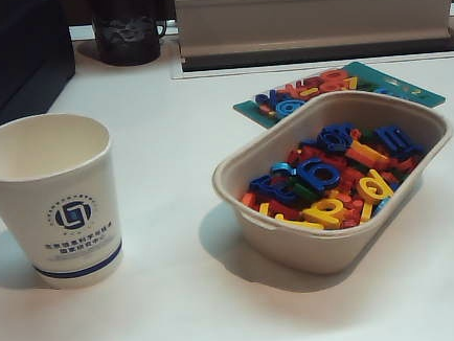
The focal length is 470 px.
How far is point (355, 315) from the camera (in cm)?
27.4
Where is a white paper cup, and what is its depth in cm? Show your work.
Pixel: (67, 149)
Endpoints: (14, 120), (117, 264)
Apparent size = √((117 - 14)² + (264 - 120)²) = 177 px
Actual size ≈ 10.2 cm
Distance = focal length · actual size / apparent size = 470 · 10.2 / 177 = 27.1 cm
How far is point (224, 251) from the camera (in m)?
0.316
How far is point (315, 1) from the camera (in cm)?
61.2
